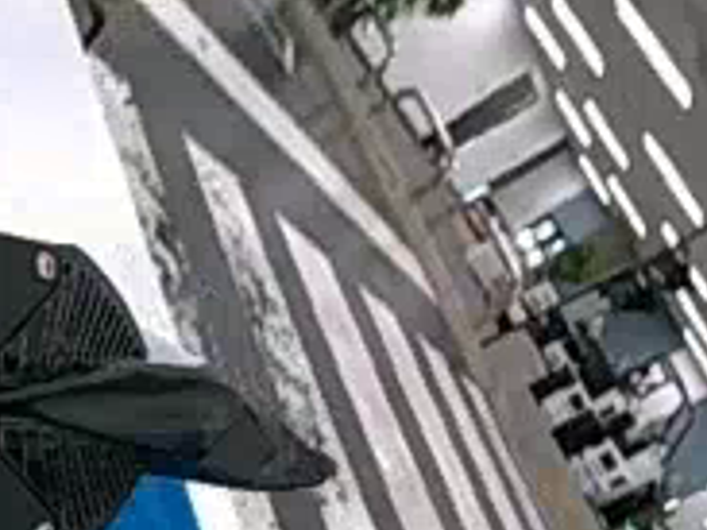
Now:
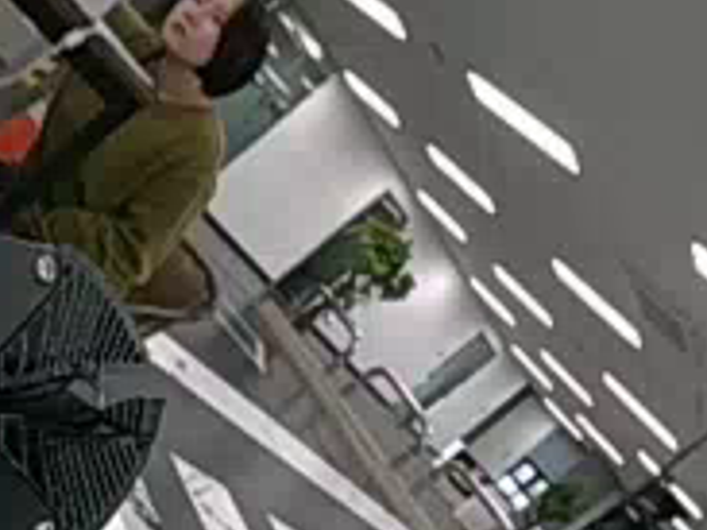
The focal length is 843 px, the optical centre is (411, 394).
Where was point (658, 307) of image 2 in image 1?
out of view
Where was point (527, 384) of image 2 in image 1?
[564, 138]
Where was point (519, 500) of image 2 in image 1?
[534, 257]
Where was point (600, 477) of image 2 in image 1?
[618, 244]
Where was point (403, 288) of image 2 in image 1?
[451, 5]
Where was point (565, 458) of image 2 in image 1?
[588, 220]
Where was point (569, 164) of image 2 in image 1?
out of view
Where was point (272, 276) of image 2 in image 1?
out of view
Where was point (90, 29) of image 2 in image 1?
out of view
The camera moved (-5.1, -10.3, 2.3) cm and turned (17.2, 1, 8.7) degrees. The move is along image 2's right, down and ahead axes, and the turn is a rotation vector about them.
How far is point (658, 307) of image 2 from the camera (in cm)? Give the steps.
Same point in image 1: out of view, so can't triangulate
Depth ≈ 615.3 cm
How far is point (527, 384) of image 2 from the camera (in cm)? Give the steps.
Same point in image 1: (564, 138)
Lens distortion: small
With the camera's turn undone = (564, 138) rotated by (-17.2, -1, -8.7) degrees = (522, 380)
Parallax in x = 522 - 527 = -5 px, too small to triangulate
Depth ≈ 802.1 cm
